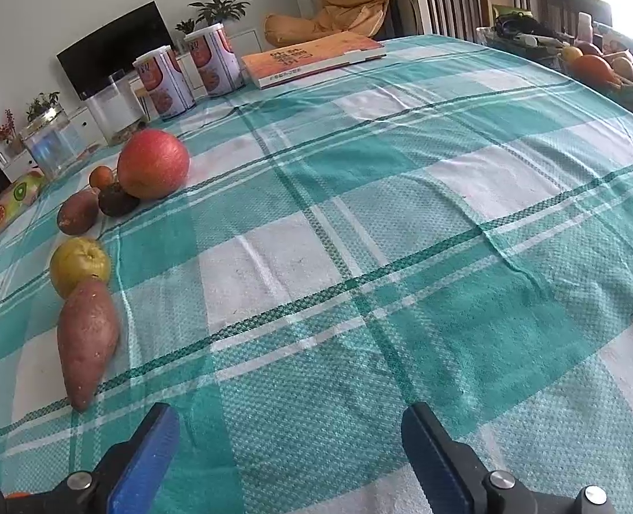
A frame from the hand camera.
the yellow fruit seen at [78, 266] camera range - 20.7 centimetres
the sweet potato seen at [87, 341] camera range - 16.3 centimetres
dist the yellow fruit seen at [78, 266] to point [82, 143] - 43.2 centimetres
measured distance the sweet potato seen at [87, 341] to point [206, 391] - 7.8 centimetres
the apple seen at [154, 162] depth (from camera) - 27.5 centimetres
front-most of point [496, 439], point [451, 459] - point [451, 459]
